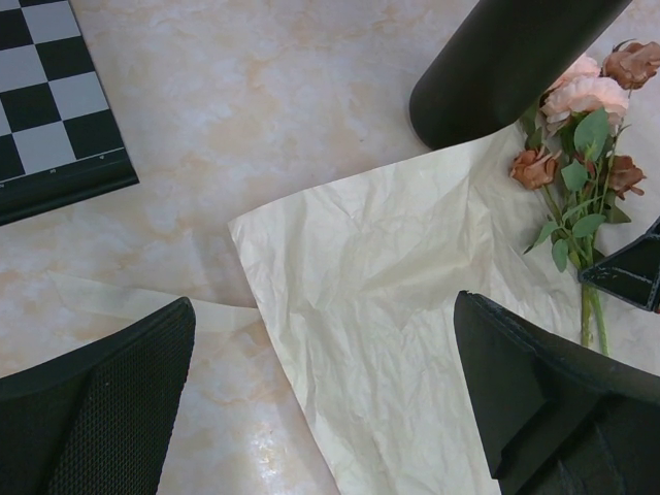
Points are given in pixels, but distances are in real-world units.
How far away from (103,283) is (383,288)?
9.01 inches

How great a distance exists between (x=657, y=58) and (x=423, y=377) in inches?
14.87

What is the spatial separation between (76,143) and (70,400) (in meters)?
0.321

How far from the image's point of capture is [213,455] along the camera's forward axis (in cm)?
33.7

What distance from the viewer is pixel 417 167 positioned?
0.359 metres

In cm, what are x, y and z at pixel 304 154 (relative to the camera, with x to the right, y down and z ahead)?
(-2.4, -8.7, 41.8)

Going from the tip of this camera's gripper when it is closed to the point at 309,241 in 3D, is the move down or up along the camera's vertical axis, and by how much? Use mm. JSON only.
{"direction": "up", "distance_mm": 24}

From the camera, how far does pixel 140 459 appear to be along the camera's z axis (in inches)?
4.06

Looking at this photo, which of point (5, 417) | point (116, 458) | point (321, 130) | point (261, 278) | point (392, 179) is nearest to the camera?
point (5, 417)

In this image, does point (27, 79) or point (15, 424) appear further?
point (27, 79)

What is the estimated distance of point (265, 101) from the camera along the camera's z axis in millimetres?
424

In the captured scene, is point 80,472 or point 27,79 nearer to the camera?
point 80,472

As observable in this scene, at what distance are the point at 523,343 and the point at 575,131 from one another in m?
0.400

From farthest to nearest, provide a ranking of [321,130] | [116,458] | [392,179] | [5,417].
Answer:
[321,130] > [392,179] > [116,458] > [5,417]

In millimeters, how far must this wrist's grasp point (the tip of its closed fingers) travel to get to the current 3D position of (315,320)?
210

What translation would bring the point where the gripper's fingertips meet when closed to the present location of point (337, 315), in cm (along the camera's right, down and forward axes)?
(0.6, 3.7, 22.3)

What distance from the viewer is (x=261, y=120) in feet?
1.373

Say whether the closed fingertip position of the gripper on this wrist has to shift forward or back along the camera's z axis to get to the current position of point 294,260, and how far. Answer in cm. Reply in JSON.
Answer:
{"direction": "forward", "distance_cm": 18.3}

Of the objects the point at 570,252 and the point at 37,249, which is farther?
the point at 570,252

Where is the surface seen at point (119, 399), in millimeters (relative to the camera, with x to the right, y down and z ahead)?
(-44, 32, 93)

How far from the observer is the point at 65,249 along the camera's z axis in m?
0.353

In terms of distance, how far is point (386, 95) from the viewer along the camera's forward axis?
1.492 ft

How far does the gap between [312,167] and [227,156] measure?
0.257ft

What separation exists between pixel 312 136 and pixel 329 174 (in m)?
0.041

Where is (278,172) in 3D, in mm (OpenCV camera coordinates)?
(-47, -68, 408)

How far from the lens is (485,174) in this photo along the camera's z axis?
1.445ft

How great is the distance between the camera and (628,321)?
1.443ft
